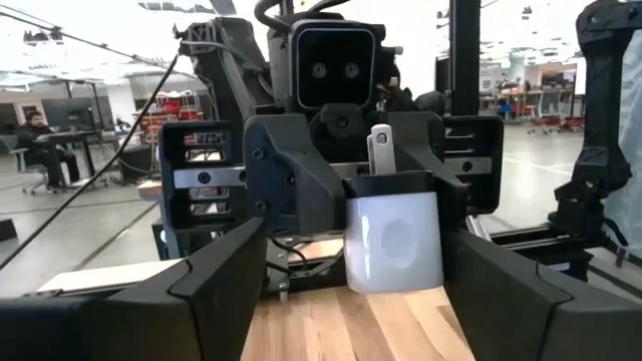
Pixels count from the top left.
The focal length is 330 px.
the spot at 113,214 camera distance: 399.1 centimeters
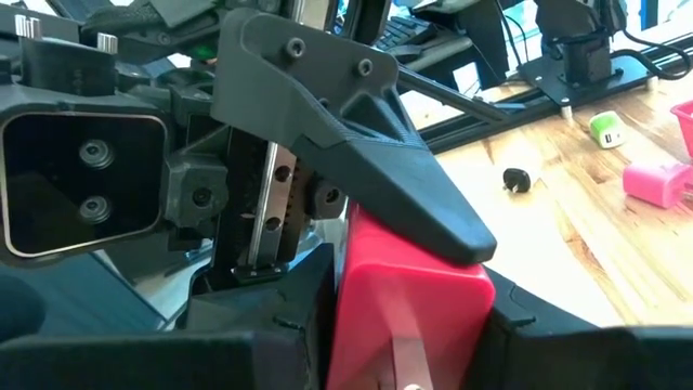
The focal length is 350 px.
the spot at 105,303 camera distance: 181.7 centimeters
